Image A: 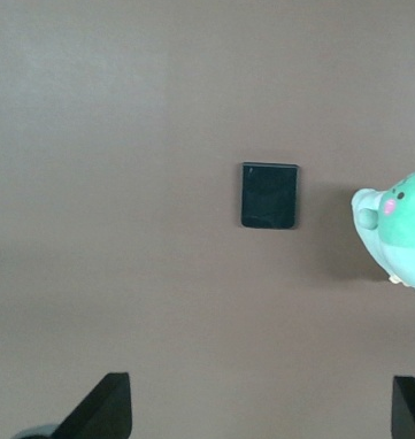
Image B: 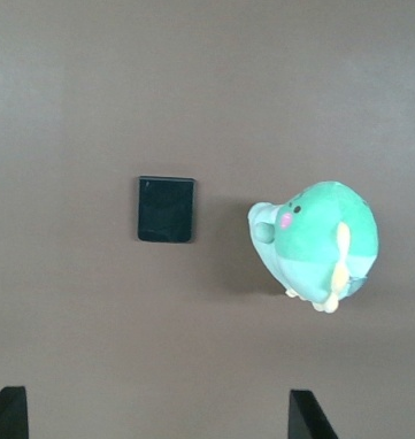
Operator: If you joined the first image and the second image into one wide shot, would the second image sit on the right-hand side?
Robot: Yes.
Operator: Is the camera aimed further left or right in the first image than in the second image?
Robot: Left.
